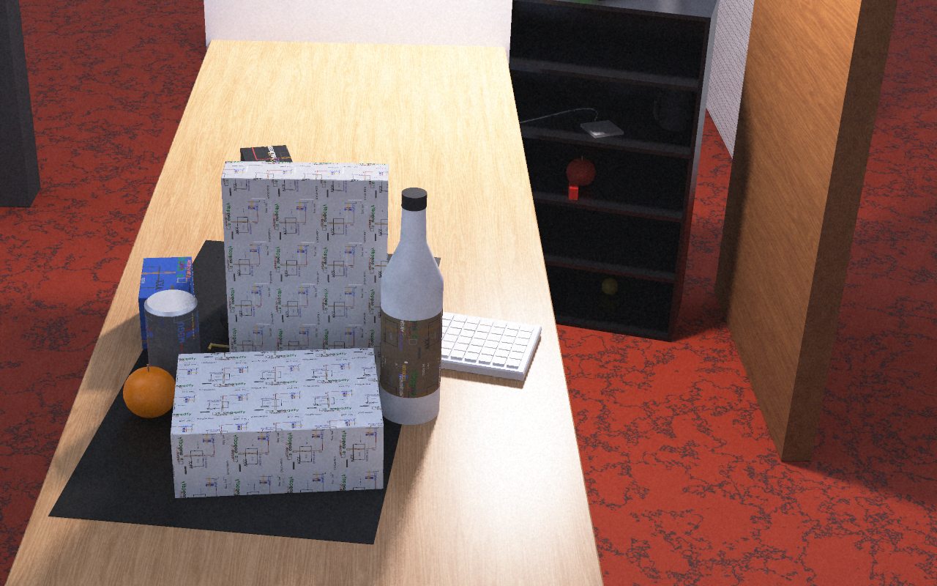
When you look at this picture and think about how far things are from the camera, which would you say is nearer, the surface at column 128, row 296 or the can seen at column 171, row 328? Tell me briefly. Going with the can seen at column 171, row 328.
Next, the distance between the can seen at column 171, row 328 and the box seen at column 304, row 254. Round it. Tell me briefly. Around 0.2 metres.
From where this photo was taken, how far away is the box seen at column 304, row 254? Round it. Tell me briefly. Somewhere near 1.7 metres.
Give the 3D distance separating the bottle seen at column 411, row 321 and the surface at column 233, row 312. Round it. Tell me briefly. About 0.2 metres apart.
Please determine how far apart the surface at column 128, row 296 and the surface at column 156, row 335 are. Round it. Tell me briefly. Best guess: 0.3 metres.
